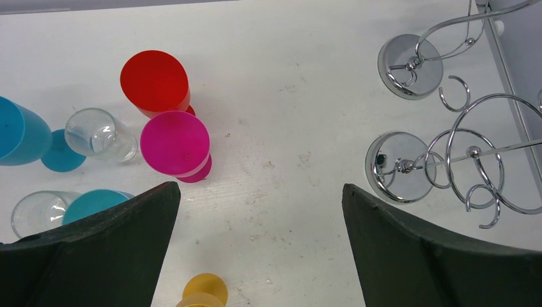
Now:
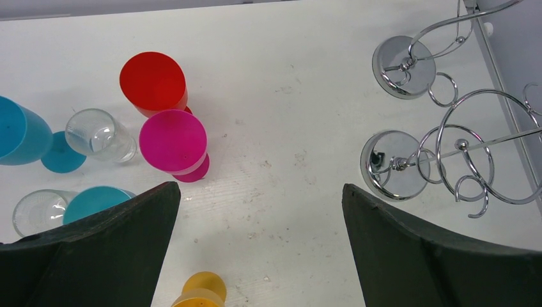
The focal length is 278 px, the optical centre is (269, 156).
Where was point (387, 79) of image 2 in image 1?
[393, 79]
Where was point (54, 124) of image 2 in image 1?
[53, 122]
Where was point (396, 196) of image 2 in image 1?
[400, 198]
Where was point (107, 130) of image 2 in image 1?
[107, 129]
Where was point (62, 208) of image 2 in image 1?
[62, 209]
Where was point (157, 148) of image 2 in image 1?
[159, 150]
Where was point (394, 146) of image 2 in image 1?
[400, 147]
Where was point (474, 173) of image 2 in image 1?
[485, 181]
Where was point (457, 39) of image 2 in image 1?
[467, 41]
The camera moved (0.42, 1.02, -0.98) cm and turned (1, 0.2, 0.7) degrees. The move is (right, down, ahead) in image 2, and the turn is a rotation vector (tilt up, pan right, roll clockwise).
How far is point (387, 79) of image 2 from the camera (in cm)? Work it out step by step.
Match in image 1: (393, 79)
Lens distortion: small
Without the rotation = (393, 79) rotated by (-1, -0.2, -0.7) degrees = (390, 83)
Parallax in y = 83 − 79 = 4 px, too small to triangulate
Depth by eye ≈ 59.4 cm
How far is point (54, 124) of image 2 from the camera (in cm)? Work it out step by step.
Match in image 1: (53, 122)
Lens distortion: small
Without the rotation = (53, 122) rotated by (-1, -0.2, -0.7) degrees = (51, 129)
Parallax in y = 129 − 124 = 5 px, too small to triangulate
Depth by eye ≈ 48.5 cm
